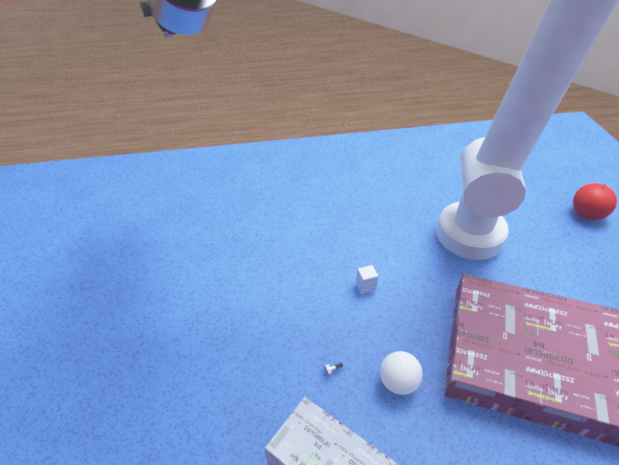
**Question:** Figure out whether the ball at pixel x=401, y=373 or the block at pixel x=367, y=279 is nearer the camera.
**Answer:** ball

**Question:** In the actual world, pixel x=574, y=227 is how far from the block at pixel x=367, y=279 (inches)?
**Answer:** 15.3

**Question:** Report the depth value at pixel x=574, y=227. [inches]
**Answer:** 29.6

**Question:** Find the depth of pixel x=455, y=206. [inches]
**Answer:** 29.0

